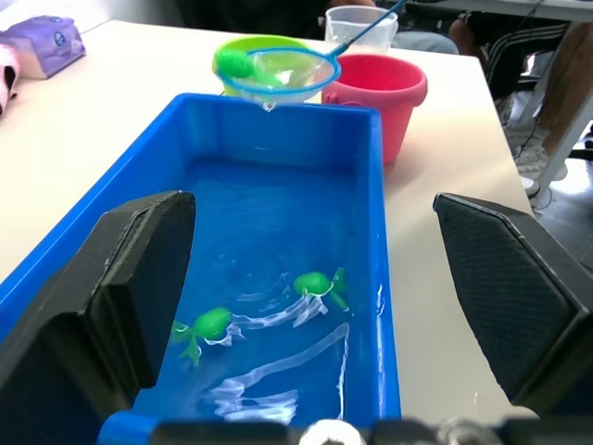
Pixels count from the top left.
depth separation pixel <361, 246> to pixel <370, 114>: 7.9 centimetres.
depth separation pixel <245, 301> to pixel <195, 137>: 10.7 centimetres.
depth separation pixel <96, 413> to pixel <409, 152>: 33.7 centimetres.
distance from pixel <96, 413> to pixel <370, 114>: 28.9 centimetres.
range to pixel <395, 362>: 14.8 centimetres.
